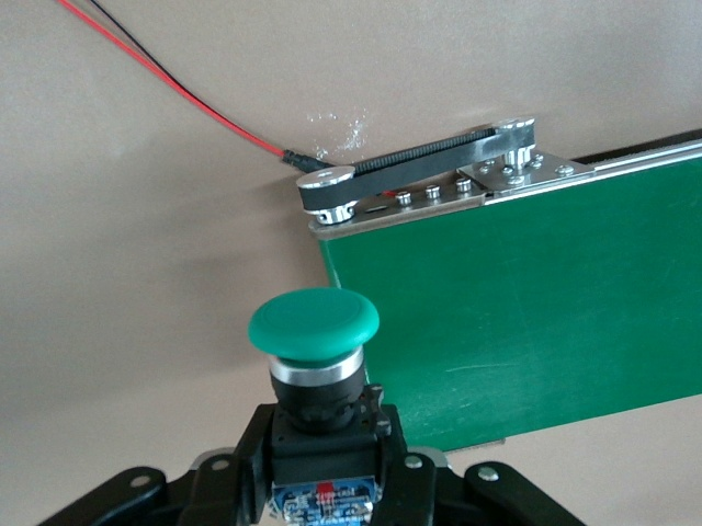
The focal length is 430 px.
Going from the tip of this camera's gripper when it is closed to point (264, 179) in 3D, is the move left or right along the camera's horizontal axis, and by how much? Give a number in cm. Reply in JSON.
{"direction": "left", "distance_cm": 4.3}

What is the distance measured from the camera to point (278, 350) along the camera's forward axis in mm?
116

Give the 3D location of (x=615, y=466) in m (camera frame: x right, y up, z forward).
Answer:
(0.238, -0.181, 0.383)

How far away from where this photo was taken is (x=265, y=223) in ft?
0.858

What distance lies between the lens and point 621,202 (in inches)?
7.85

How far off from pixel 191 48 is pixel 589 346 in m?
0.267

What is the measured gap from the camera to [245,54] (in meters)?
0.223

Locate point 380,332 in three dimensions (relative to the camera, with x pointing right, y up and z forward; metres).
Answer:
(0.013, -0.034, 0.221)

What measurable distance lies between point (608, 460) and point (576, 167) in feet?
1.015

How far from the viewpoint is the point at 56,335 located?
0.922 ft

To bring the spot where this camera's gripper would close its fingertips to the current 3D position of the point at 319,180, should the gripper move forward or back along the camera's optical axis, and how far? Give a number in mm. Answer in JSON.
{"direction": "forward", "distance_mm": 26}

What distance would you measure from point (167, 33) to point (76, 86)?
0.186ft

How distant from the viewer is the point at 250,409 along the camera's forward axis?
0.320 meters

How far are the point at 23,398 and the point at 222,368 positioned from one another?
0.142 metres

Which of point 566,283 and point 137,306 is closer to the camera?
point 566,283

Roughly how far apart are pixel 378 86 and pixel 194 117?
103 mm

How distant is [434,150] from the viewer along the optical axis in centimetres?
21.8

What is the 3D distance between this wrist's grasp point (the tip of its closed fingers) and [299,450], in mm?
43

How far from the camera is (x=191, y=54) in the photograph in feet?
0.723

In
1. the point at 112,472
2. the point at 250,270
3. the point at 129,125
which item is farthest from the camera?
the point at 112,472

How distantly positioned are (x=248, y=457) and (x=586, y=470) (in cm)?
37.7

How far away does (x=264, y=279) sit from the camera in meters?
0.277

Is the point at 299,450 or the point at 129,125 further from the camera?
the point at 129,125

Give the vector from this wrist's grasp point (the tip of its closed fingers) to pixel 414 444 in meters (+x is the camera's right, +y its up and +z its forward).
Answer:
(0.046, -0.044, 0.089)

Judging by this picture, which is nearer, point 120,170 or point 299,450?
point 299,450

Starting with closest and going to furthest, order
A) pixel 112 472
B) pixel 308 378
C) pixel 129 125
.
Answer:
pixel 308 378 < pixel 129 125 < pixel 112 472

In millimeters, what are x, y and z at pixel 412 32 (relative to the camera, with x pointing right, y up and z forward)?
(31, 126, 225)
